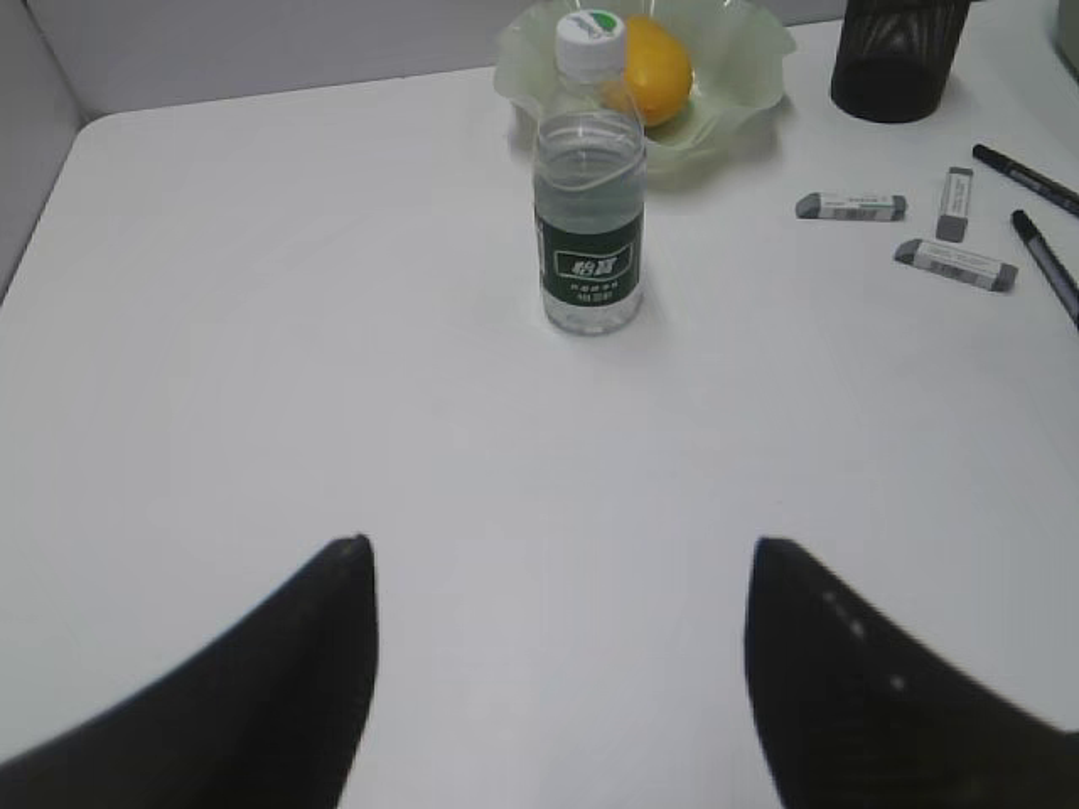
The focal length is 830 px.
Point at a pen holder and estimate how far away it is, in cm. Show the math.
Location: (894, 51)
Opposite edges: (838, 44), (950, 67)
Span in pixels = √((950 − 838)² + (67 − 44)²) = 114 px
Actual span ≈ 7.7 cm
Distance from the camera = focal length × actual span / span in pixels = 830 × 7.7 / 114 = 56.1 cm
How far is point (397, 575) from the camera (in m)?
0.386
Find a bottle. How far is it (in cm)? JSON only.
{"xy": [590, 221], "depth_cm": 42.0}
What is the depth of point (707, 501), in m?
0.402
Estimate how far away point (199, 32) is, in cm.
63.8
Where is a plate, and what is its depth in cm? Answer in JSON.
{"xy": [742, 86], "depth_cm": 60.7}
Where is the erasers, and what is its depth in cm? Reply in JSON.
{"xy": [852, 206], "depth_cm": 52.7}
